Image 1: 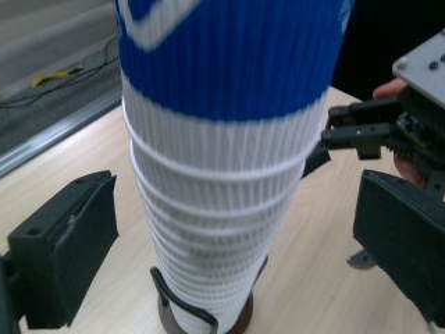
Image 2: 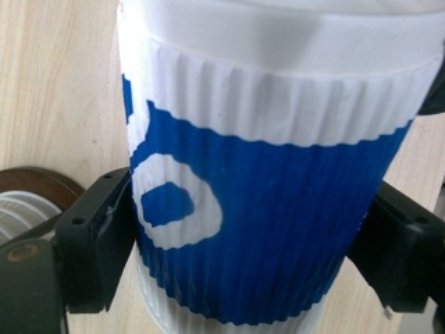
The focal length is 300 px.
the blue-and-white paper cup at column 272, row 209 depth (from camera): 0.051 meters
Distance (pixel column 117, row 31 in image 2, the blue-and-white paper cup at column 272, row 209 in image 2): 0.187 meters
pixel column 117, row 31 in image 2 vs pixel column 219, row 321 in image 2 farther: pixel column 117, row 31 in image 2
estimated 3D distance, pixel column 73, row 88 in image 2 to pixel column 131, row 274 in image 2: 0.136 meters
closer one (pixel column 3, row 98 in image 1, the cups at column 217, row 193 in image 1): the cups at column 217, row 193 in image 1
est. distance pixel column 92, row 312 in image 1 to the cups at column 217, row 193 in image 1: 0.304 meters
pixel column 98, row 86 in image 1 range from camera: 1.640 meters
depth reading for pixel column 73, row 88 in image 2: 0.196 meters
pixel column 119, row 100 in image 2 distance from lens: 0.198 meters
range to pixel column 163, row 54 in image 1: 0.076 meters
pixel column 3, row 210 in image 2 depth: 0.159 meters
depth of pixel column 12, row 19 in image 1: 1.356 meters
